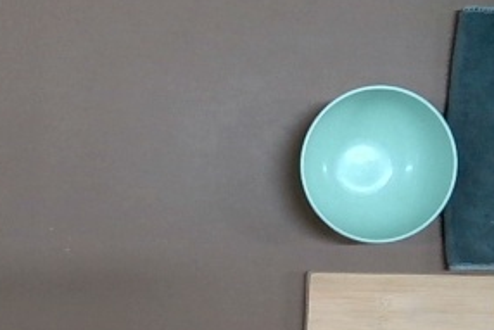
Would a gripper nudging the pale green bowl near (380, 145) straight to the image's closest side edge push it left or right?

right

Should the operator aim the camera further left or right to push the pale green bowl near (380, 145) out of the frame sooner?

left

